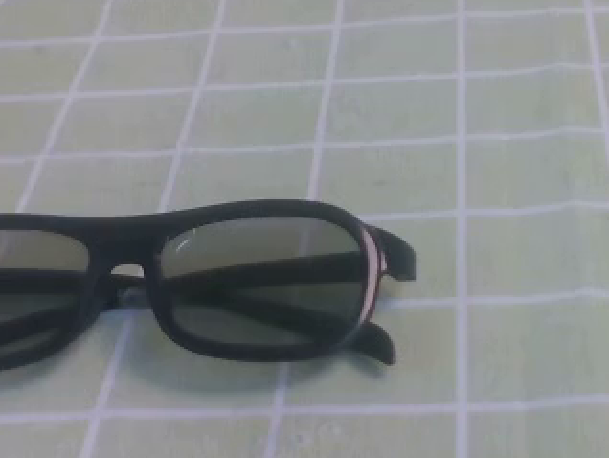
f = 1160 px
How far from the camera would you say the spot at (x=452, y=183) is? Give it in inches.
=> 15 inches
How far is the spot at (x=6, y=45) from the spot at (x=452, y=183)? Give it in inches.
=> 9 inches
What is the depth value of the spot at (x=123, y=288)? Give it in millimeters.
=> 359 millimeters
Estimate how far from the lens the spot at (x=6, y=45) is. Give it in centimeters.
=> 50 centimeters
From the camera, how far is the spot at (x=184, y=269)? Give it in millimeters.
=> 352 millimeters
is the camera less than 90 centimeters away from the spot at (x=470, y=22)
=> yep
